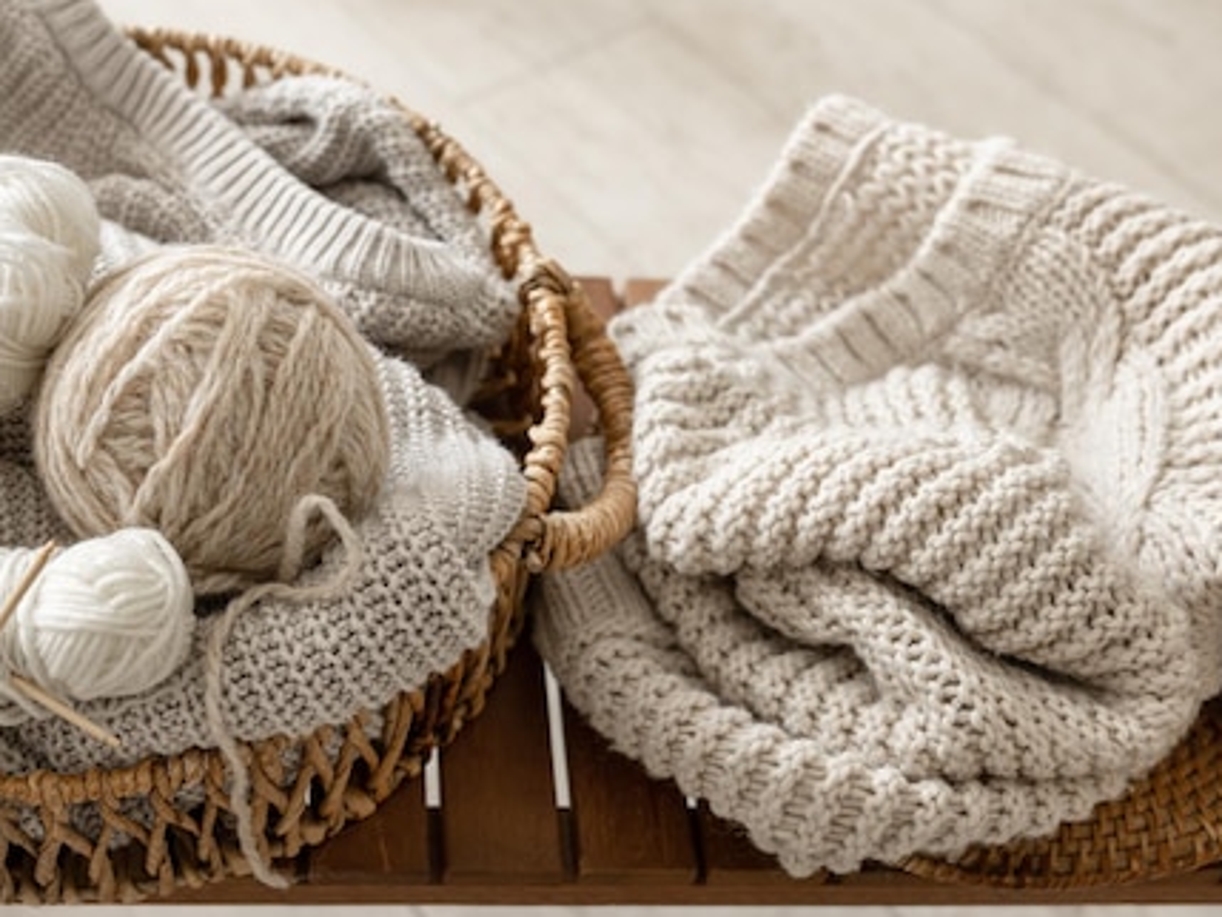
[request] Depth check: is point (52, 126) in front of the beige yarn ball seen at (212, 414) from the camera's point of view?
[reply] No
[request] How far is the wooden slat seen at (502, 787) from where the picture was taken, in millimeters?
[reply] 1008mm
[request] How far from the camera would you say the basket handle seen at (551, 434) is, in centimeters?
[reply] 98cm
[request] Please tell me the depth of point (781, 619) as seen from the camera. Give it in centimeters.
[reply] 97cm
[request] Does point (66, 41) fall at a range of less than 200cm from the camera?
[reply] Yes
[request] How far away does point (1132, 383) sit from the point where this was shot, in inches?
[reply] 40in
